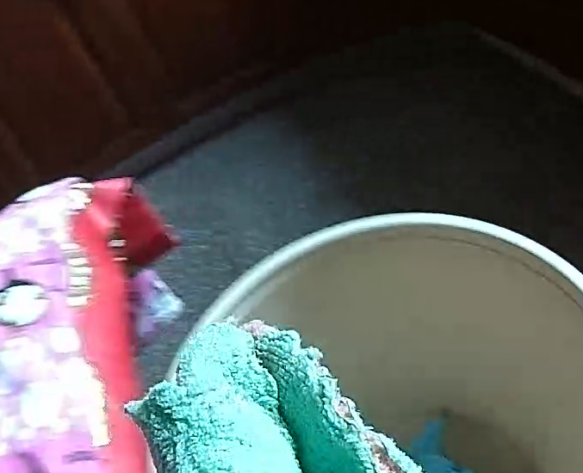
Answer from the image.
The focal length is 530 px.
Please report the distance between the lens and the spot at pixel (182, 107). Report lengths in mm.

about 1307 millimeters

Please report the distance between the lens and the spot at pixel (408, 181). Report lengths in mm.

about 1038 millimeters

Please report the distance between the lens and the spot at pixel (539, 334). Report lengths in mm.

about 301 millimeters

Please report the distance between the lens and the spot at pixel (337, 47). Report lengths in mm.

about 1351 millimeters

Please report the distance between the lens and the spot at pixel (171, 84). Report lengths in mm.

about 1262 millimeters

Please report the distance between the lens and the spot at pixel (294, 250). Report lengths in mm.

about 337 millimeters

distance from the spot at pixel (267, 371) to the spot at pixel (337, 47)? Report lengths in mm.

about 1344 millimeters

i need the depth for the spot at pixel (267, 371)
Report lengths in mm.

about 127 millimeters

